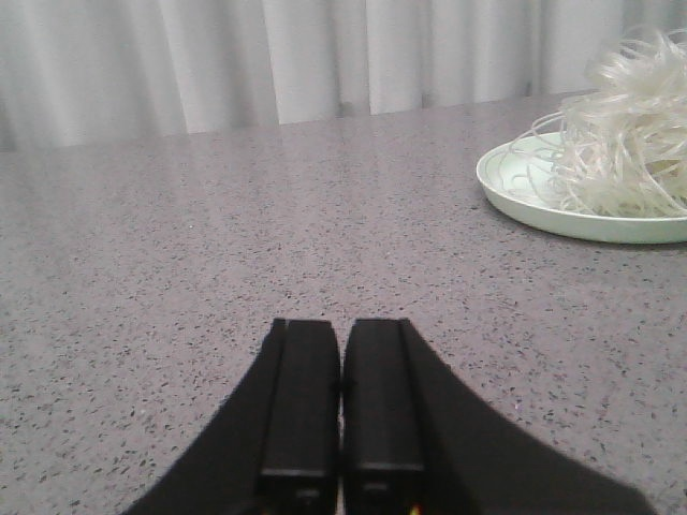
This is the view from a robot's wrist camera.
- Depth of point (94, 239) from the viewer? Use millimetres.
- 403 millimetres, roughly.
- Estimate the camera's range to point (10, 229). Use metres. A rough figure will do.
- It's roughly 0.44 metres from the lens.
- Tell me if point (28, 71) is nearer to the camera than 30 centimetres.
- no
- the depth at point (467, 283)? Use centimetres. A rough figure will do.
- The camera is 29 centimetres from point (467, 283).
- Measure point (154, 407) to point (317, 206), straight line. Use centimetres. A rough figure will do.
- Around 22 centimetres, point to point.
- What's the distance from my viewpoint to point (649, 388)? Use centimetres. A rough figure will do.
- 20 centimetres or so.
